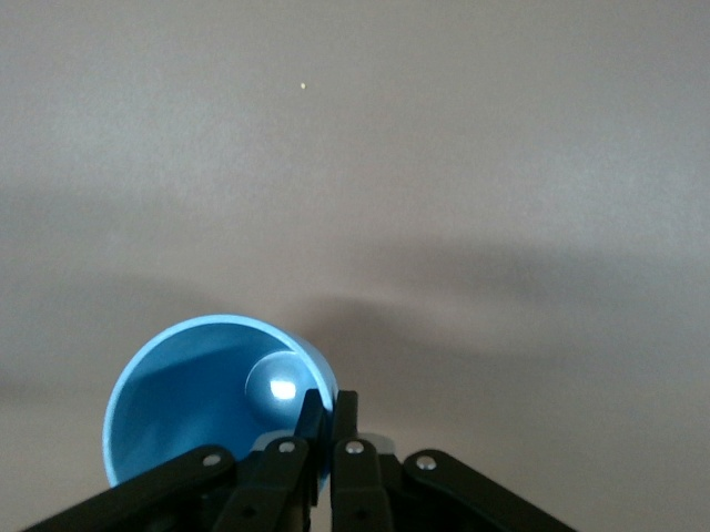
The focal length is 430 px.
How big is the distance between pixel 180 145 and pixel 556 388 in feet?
0.924

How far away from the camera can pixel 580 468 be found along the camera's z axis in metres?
0.289

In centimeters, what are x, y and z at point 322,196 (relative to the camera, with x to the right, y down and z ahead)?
(-2.2, -4.5, 26.0)

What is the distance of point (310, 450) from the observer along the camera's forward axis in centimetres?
12.2

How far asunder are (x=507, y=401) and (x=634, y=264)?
0.119 m

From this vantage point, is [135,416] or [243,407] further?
[243,407]

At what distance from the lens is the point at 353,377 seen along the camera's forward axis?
0.908ft

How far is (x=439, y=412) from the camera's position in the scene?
28.1 cm

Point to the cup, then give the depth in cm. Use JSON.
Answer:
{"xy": [211, 405], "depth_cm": 19.2}

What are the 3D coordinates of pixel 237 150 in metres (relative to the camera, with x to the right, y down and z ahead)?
(-0.072, -0.072, 0.256)

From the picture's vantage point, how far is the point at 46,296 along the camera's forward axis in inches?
10.47

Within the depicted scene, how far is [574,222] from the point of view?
26.6 centimetres

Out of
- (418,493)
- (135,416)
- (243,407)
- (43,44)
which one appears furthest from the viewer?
(43,44)

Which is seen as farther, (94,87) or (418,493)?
(94,87)

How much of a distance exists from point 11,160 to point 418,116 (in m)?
0.244

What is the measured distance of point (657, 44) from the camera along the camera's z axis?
0.252 meters

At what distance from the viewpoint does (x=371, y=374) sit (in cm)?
27.7

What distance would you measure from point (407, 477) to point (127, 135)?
247 mm
